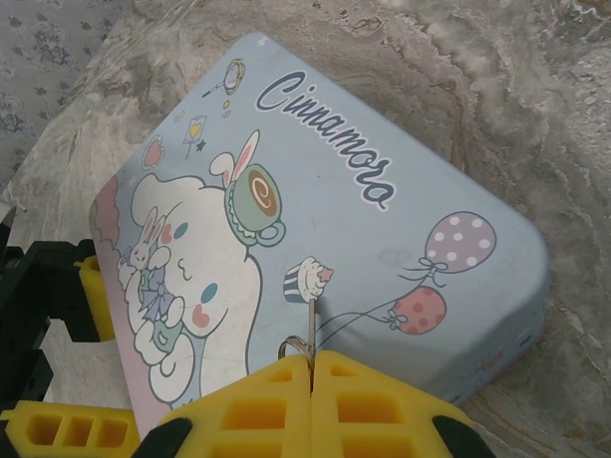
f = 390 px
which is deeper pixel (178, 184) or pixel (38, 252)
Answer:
Pixel (38, 252)
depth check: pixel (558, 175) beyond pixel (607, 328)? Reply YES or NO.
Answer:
YES
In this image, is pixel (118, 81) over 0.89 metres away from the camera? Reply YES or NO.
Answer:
NO
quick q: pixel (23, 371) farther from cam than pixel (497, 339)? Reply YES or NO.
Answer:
YES
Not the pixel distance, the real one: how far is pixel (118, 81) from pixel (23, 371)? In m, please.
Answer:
0.363 metres
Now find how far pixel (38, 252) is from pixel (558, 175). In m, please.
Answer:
0.245 metres
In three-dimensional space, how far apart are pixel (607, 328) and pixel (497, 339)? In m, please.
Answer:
0.070 metres
